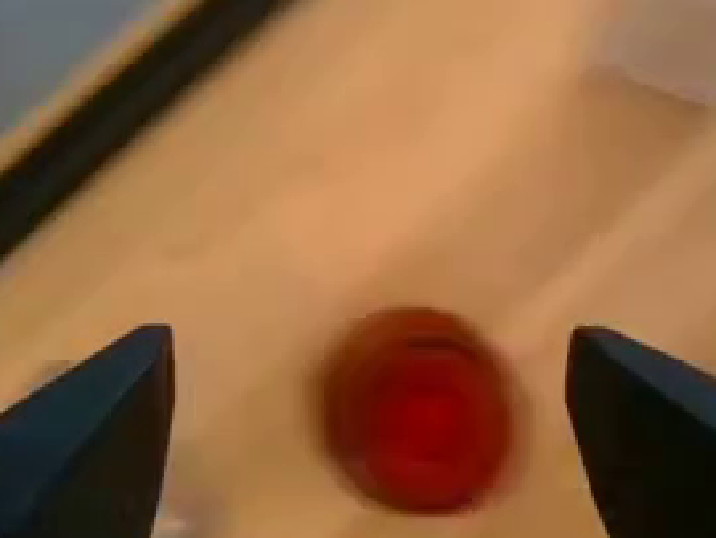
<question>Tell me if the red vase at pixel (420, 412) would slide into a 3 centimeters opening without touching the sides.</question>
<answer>No.</answer>
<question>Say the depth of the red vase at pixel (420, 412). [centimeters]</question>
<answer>Roughly 28.3 centimeters.</answer>
